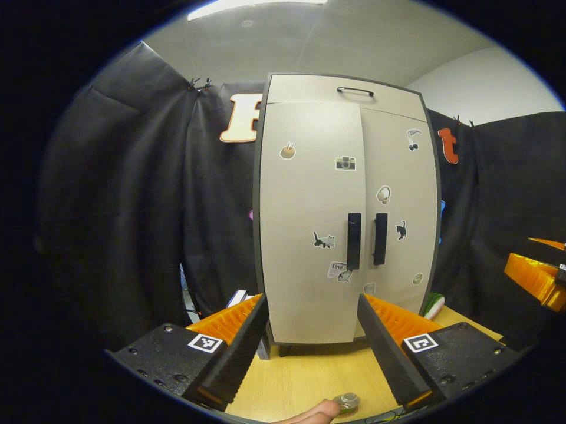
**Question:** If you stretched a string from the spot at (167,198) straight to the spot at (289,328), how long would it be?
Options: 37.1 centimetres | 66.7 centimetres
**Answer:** 66.7 centimetres

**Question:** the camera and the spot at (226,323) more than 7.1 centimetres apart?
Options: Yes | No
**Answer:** Yes

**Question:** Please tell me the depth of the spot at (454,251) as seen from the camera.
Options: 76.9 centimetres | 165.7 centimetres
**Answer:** 76.9 centimetres

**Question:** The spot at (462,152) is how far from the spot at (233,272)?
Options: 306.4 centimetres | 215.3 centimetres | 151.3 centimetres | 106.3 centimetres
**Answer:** 151.3 centimetres

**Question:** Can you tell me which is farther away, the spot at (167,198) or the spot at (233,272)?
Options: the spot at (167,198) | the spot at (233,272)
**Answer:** the spot at (233,272)

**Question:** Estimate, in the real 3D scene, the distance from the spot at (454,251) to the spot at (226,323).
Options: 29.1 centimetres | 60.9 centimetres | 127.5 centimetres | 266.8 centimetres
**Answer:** 127.5 centimetres

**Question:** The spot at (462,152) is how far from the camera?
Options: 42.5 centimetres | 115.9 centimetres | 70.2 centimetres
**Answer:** 70.2 centimetres

